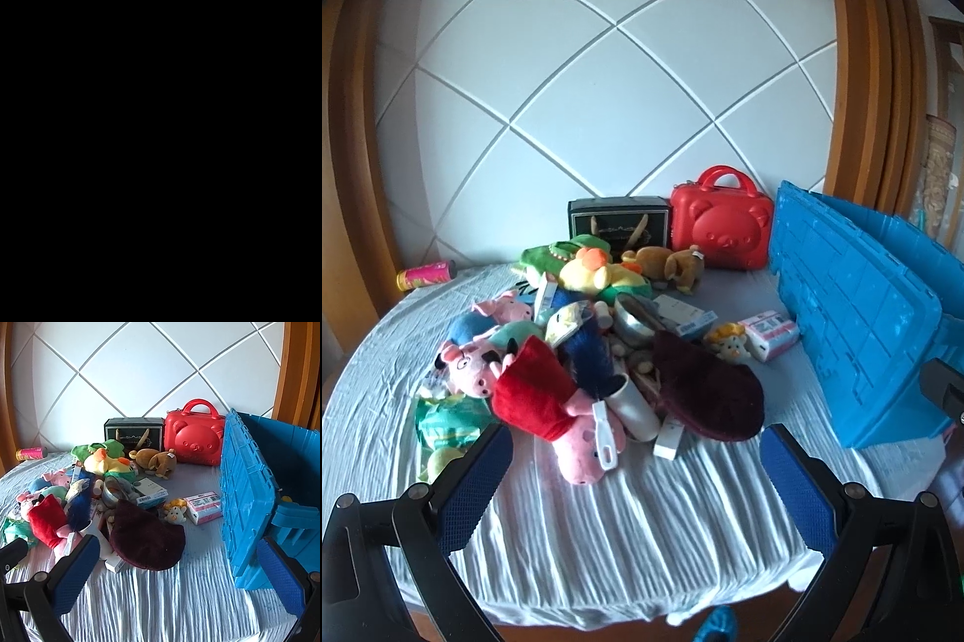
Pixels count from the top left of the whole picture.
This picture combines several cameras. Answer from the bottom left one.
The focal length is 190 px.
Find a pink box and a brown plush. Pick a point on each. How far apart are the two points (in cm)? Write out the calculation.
Pink box: at (205, 509), depth ≈ 56.2 cm
Brown plush: at (157, 459), depth ≈ 72.1 cm
Gap across the image ≈ 23.1 cm
Depth gap = 72.1 - 56.2 = 15.9 cm
Total distance = √(gap across the image² + depth gap²) = √(23.1² + 15.9²) = 28.0 cm
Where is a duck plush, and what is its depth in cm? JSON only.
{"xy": [106, 463], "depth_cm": 56.8}
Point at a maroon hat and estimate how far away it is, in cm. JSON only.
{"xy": [146, 541], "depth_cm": 43.2}
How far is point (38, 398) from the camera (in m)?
0.76
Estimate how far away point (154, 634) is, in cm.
29.4
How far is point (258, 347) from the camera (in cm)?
74.0
